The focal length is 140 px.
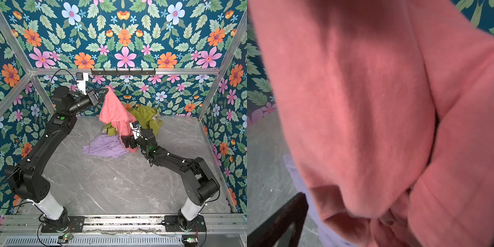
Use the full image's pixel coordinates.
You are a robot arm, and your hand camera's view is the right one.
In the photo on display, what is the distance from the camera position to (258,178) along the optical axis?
0.35m

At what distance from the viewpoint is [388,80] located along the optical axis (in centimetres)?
6.0

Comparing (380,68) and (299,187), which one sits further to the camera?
(299,187)

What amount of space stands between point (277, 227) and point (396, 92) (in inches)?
3.37

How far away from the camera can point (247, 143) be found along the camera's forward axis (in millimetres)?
449

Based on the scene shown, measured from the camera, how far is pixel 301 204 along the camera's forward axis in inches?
3.61

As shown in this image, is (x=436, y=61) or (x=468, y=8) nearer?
(x=436, y=61)

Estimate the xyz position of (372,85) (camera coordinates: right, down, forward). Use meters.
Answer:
(0.001, -0.016, 0.060)

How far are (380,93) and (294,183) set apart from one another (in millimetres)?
347

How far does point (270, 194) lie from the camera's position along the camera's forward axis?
1.041ft

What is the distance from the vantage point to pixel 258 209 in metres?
0.30

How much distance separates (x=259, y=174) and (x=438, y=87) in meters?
0.45

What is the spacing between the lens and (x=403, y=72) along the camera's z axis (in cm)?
6.1

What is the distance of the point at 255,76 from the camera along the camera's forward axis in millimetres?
549

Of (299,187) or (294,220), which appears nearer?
(294,220)

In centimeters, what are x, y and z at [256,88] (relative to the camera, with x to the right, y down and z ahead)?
(-46.1, -13.3, 56.5)

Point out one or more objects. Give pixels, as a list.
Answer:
- pink fabric (370, 107)
